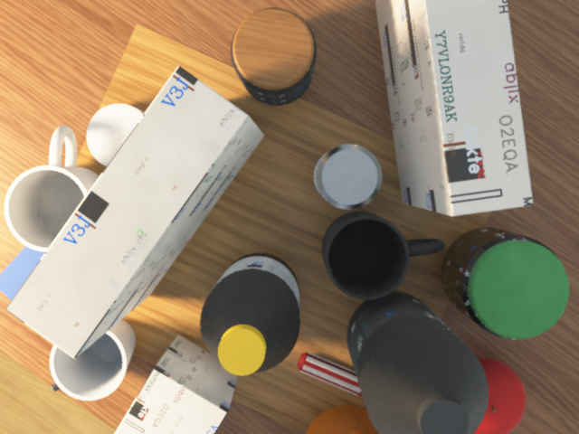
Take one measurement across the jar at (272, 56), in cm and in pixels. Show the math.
True size ~ 6.7 cm
Endpoints: (231, 56), (316, 56)
Apparent size = 316 - 231 = 85 px
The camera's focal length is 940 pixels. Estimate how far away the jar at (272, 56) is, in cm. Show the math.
Depth = focal length * true size / apparent size = 940 * 6.7 / 85 = 74.1 cm
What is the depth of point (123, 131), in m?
0.848
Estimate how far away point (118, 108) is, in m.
0.847
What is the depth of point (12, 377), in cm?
167.6
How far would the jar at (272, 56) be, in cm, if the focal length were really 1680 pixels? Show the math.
Depth = focal length * true size / apparent size = 1680 * 6.7 / 85 = 132.4 cm
